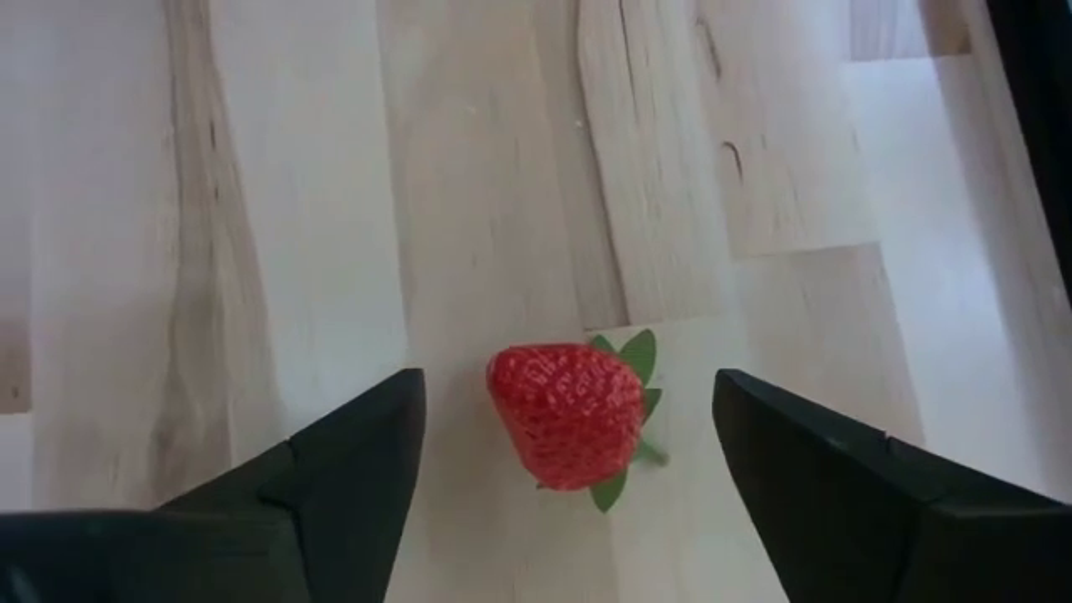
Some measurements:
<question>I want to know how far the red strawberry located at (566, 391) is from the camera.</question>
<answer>About 11 cm.</answer>
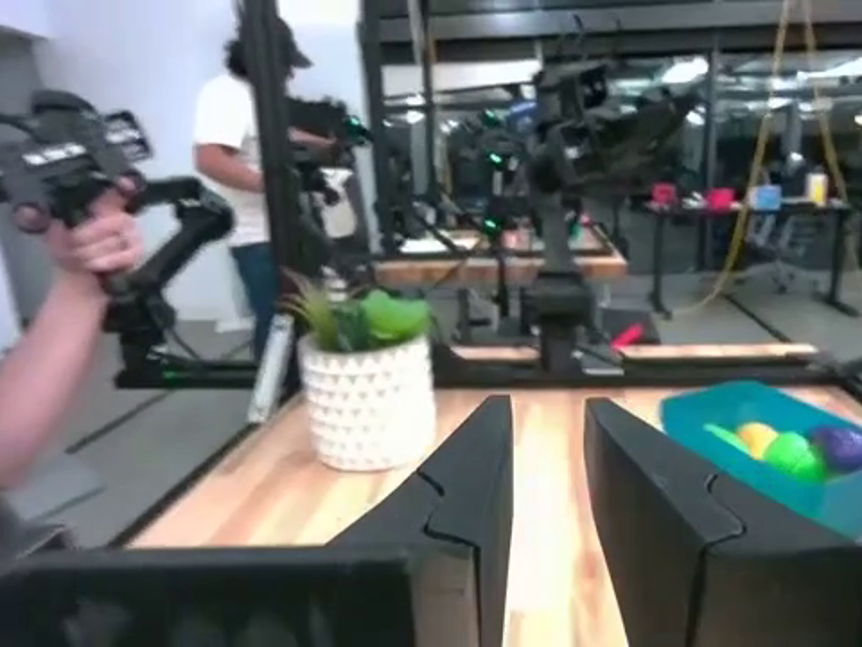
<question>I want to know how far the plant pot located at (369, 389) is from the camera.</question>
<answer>About 56 cm.</answer>
